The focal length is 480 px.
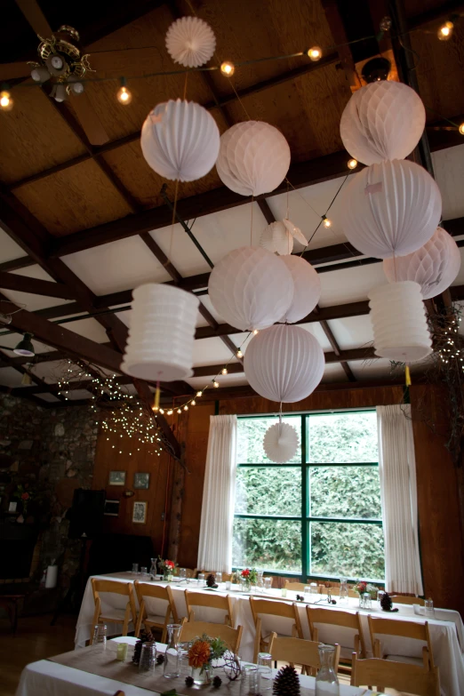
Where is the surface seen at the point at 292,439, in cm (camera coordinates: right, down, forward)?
(40, 61, 317)

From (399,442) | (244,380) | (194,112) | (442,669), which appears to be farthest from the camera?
(244,380)

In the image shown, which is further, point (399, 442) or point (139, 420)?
point (139, 420)

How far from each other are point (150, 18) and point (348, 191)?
2878 mm

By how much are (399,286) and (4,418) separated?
9.08m

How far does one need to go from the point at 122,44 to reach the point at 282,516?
6.32 meters

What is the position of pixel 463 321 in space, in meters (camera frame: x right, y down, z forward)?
(2.80, -0.32, 5.77)

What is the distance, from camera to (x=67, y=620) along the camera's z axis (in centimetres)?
748

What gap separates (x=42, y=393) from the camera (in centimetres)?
965

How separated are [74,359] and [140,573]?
10.6 ft

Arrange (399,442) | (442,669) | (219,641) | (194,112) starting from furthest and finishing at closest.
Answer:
(399,442) → (442,669) → (219,641) → (194,112)

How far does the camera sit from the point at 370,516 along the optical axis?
6.68 metres

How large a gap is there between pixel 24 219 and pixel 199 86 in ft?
8.67

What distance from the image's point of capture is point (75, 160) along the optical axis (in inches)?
195

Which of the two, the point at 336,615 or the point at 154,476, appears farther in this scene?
the point at 154,476

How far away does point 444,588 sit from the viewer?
593 centimetres

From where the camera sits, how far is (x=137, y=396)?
850cm

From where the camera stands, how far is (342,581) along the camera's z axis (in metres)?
5.36

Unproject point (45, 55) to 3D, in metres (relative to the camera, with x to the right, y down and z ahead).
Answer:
(-1.18, -1.86, 3.04)

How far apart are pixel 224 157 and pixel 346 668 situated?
4737 millimetres

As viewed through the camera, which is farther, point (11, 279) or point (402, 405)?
point (402, 405)

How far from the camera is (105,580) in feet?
18.1

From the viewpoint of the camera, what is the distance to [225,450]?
7855 mm
